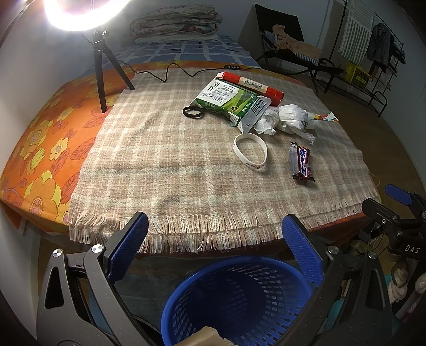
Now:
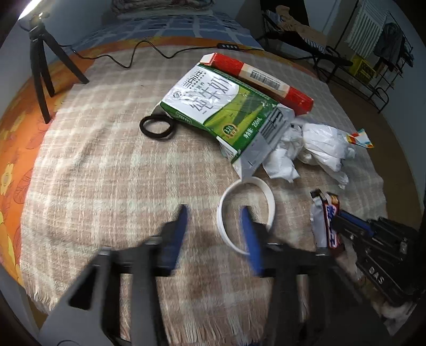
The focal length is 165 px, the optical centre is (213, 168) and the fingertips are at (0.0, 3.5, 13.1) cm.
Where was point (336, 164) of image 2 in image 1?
[299, 124]
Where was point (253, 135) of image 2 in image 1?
[247, 110]
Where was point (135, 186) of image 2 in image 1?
[182, 138]
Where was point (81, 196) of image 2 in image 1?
[146, 144]
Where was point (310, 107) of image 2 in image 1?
[282, 97]
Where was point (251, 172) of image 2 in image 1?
[248, 130]
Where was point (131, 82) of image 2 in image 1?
[169, 90]
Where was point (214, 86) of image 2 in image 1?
[225, 89]
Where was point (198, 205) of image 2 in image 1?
[219, 145]
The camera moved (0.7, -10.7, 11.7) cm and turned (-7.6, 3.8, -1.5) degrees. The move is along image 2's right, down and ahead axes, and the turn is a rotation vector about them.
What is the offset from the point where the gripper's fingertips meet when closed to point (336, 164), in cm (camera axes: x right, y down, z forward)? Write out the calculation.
Same point in image 1: (299, 124)
Lens distortion: too large to triangulate
Depth by eye ≈ 14.3 cm
Right of the camera ≈ 13.5 cm
Down from the camera ≈ -0.5 cm
From the fingertips = (right, down, depth) - fingertips = (13.5, -0.5, 14.3) - (0.0, 3.5, 13.1) = (13.5, -4.0, 1.2) cm
Between the fingers? no
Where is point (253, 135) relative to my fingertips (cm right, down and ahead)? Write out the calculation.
Same point in image 1: (247, 110)
Lens distortion: too large to triangulate
Depth by eye ≈ 14.7 cm
Right of the camera = (x - centre x) × depth / focal length = (253 - 213) × 14.7 / 165 = 3.6 cm
Down from the camera = (y - centre y) × depth / focal length = (135 - 168) × 14.7 / 165 = -2.9 cm
From the fingertips = (right, down, depth) - fingertips = (3.6, -2.9, 14.7) - (0.0, 3.5, 13.1) = (3.6, -6.4, 1.6) cm
Between the fingers? no
